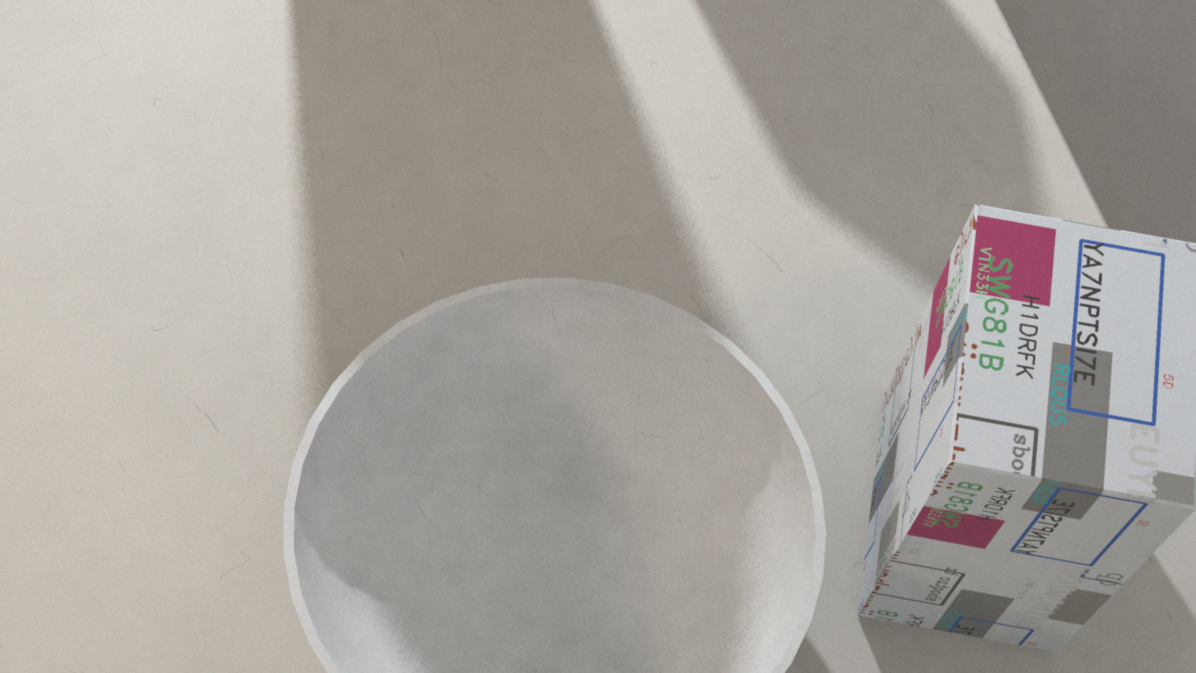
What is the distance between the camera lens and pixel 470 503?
63.5 centimetres

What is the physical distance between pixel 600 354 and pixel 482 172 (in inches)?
3.87

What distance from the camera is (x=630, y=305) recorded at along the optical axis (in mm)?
611

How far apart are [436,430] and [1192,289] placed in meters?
0.236

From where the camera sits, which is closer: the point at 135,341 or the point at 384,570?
the point at 384,570

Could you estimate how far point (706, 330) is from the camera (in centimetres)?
60.6

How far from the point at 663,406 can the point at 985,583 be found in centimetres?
11.7

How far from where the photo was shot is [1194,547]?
25.53 inches

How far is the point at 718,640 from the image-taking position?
60.7 centimetres

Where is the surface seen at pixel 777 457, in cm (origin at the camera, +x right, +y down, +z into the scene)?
(5.5, 3.7, 60.4)

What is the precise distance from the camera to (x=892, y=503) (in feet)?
1.964

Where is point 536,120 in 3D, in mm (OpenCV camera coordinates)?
(-22, -77, 702)

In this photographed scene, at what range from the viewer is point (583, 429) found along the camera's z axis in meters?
0.641

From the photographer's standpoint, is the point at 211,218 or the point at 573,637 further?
the point at 211,218

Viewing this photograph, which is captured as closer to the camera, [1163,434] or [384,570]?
[1163,434]

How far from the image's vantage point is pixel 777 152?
27.66 inches

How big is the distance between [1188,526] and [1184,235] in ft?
2.044

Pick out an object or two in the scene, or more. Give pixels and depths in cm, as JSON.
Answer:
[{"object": "box", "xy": [1034, 430], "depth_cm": 51.5}]
